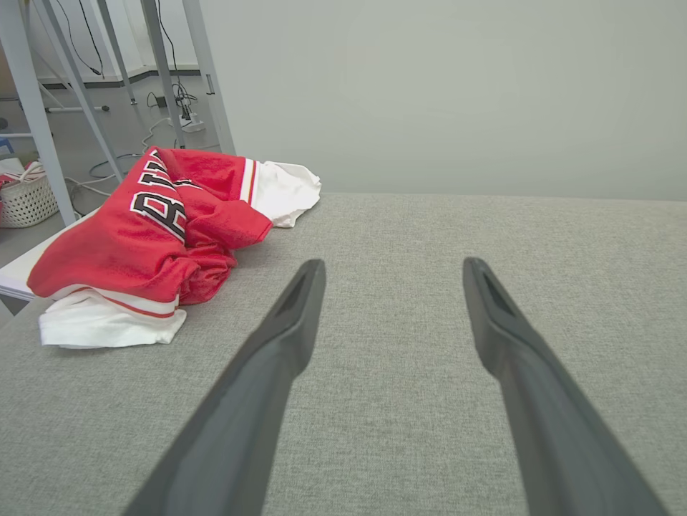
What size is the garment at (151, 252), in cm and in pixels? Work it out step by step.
Physical size ≈ 24.4 cm
Edge pixels: (54, 344), (251, 160)
Size in pixels = √((251 - 54)² + (344 - 160)²) = 270 px
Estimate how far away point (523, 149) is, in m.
0.629
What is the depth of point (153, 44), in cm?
120.8
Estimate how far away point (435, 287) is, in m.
0.300
